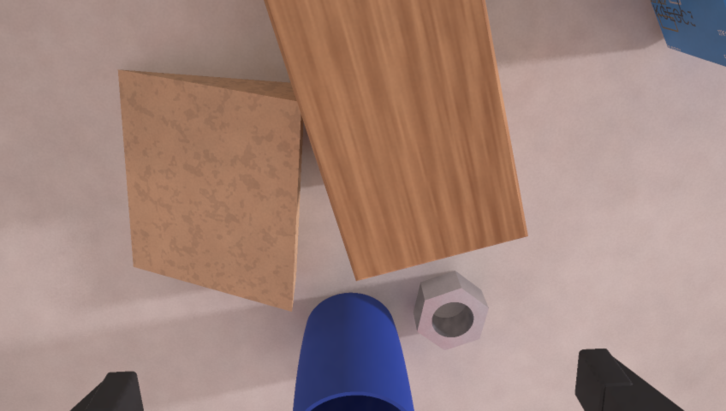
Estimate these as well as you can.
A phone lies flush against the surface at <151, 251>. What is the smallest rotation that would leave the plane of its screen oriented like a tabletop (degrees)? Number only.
22
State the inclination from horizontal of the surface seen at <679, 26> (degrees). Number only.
90
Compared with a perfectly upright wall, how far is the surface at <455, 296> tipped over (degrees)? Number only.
90
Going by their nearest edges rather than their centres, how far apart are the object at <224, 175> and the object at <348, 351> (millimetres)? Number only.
14
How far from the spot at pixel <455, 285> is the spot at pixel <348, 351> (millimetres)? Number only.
52
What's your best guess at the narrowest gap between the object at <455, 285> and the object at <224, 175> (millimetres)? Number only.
50
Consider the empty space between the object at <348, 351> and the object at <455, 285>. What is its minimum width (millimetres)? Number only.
8
